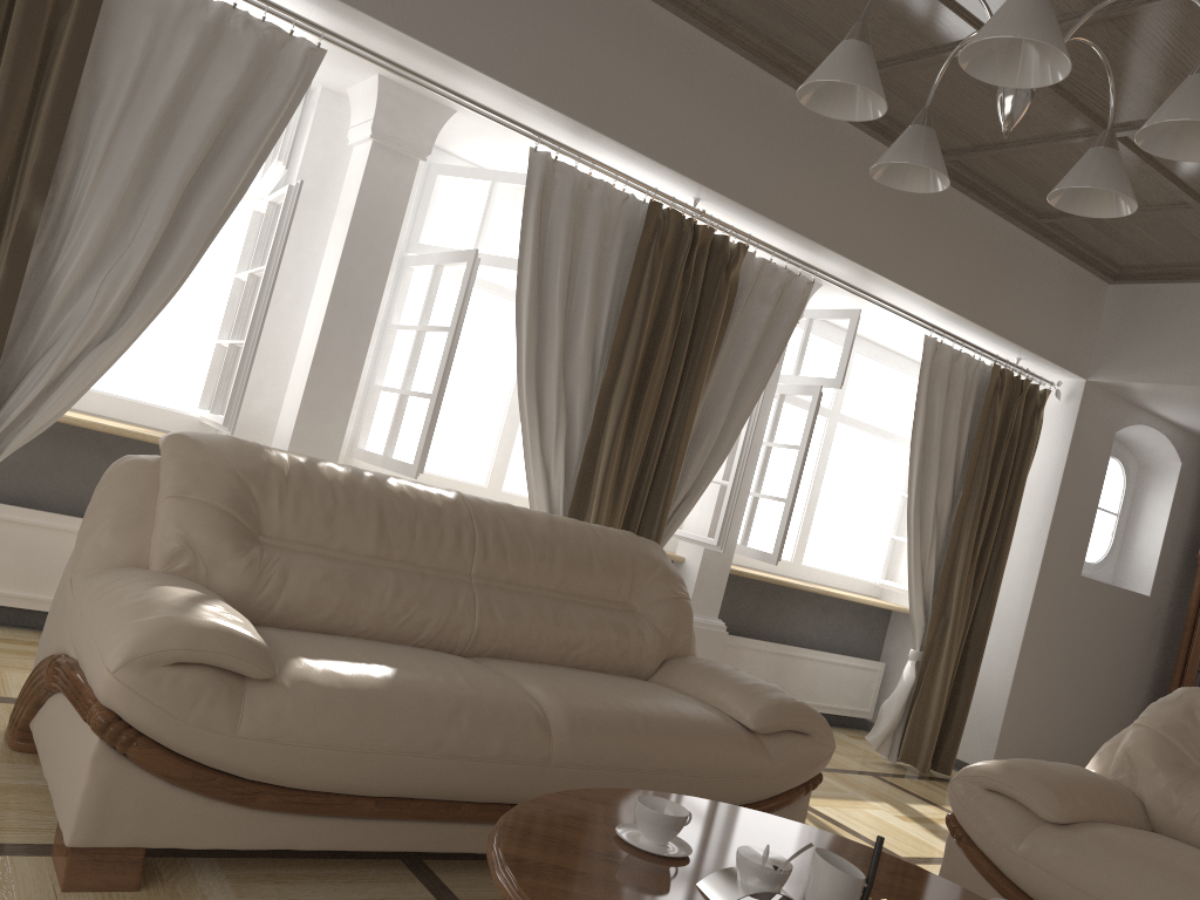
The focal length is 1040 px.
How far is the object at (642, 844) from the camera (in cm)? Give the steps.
Endpoints: (615, 832), (692, 853)
True size ≈ 15.0 cm
Size in pixels = sqrt((692 - 615)^2 + (853 - 832)^2) = 80 px
Distance from the camera = focal length * true size / size in pixels = 1040 * 15.0 / 80 = 195.0 cm
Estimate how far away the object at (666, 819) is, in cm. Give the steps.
Endpoints: (635, 817), (691, 817)
True size ≈ 10.6 cm
Size in pixels = 691 - 635 = 56 px
Distance from the camera = focal length * true size / size in pixels = 1040 * 10.6 / 56 = 196.9 cm
